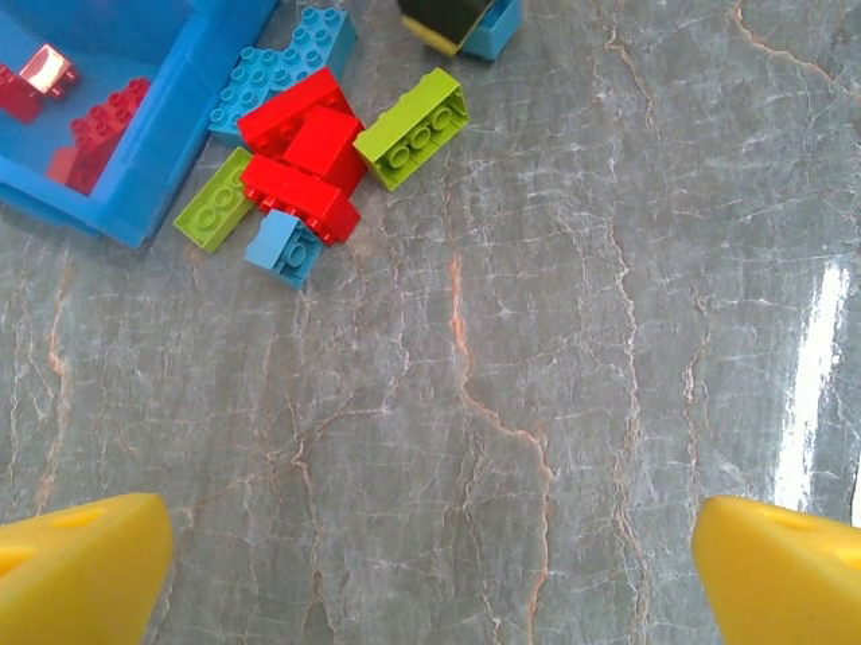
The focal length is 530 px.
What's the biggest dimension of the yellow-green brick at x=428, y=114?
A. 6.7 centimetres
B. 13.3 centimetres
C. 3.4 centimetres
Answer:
A. 6.7 centimetres
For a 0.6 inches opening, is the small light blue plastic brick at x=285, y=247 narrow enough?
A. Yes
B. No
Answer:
B. No
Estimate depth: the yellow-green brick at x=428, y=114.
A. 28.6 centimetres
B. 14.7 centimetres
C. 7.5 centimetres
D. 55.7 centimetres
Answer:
A. 28.6 centimetres
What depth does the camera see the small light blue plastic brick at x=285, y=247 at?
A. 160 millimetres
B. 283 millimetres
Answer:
B. 283 millimetres
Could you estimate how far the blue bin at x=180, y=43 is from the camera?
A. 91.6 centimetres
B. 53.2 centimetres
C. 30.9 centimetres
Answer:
C. 30.9 centimetres
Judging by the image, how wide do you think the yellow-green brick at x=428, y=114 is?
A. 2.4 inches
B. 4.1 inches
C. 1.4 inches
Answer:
C. 1.4 inches
